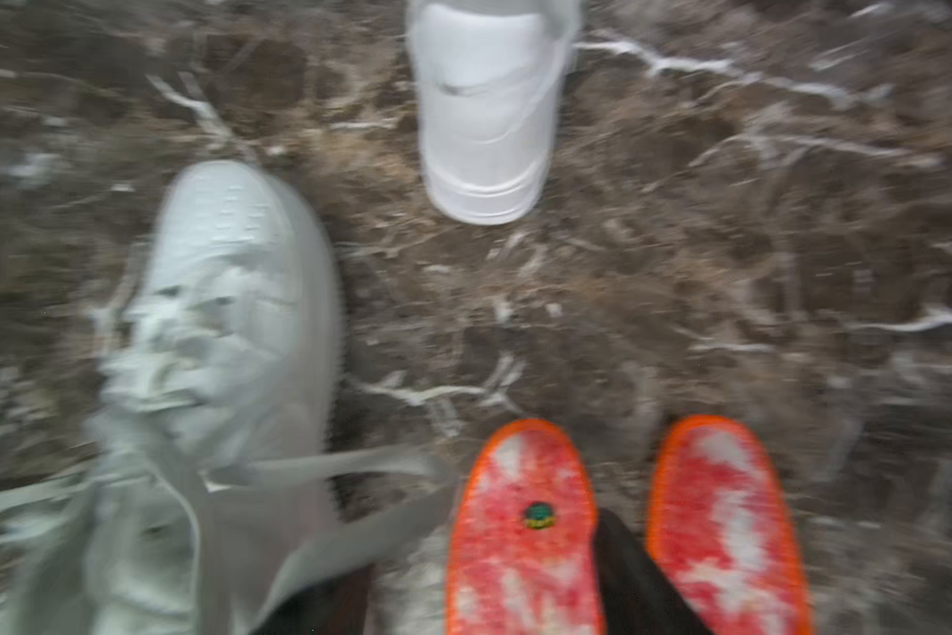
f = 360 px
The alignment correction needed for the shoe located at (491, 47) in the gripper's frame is 0.2 cm right and 11.3 cm up.
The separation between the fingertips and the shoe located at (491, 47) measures 14.5 cm.
